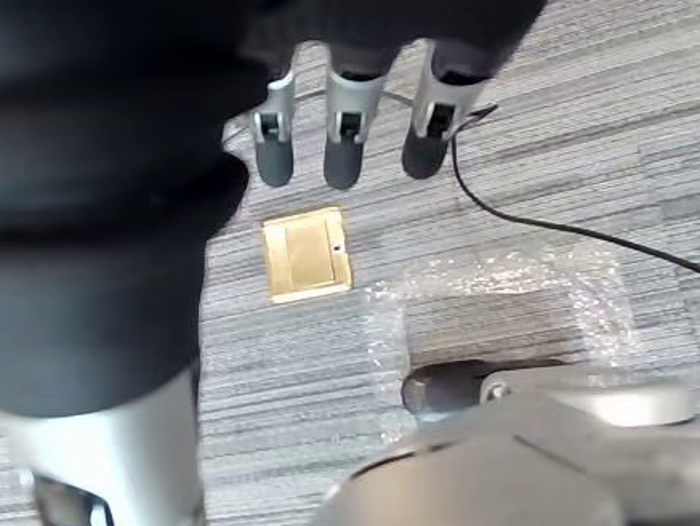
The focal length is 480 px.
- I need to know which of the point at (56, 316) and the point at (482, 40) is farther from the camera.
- the point at (482, 40)
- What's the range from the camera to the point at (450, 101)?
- 14.5cm
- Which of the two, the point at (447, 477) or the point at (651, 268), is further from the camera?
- the point at (651, 268)
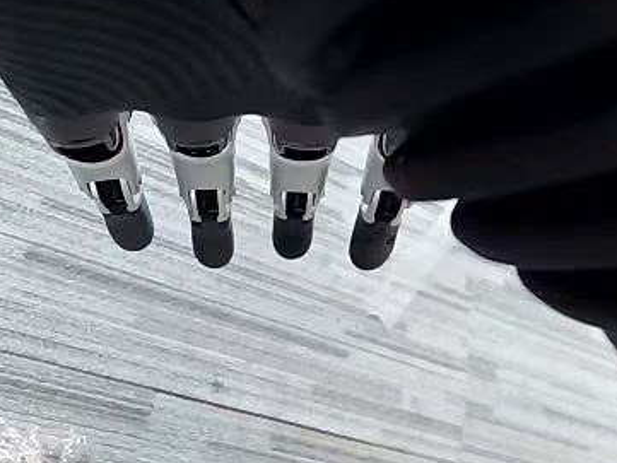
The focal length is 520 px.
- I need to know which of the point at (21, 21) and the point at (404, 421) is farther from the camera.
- the point at (404, 421)
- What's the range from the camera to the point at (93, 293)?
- 61.8cm
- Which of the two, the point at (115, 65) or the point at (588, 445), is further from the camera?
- the point at (588, 445)
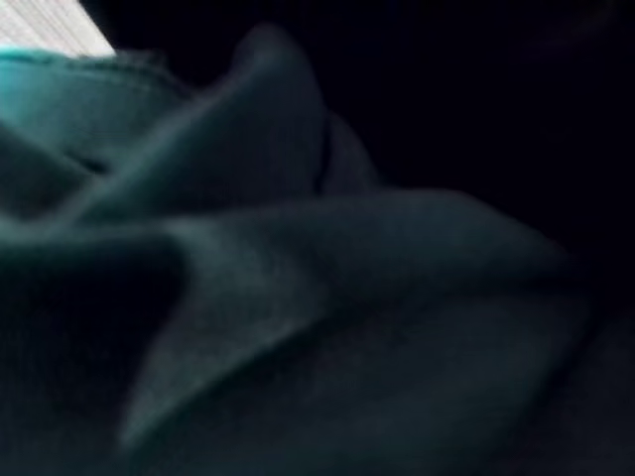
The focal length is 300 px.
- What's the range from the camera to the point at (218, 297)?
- 4.1cm
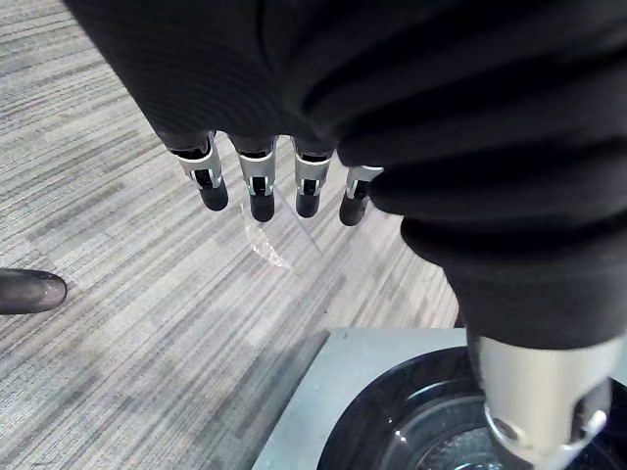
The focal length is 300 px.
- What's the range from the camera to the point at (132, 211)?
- 55.8cm
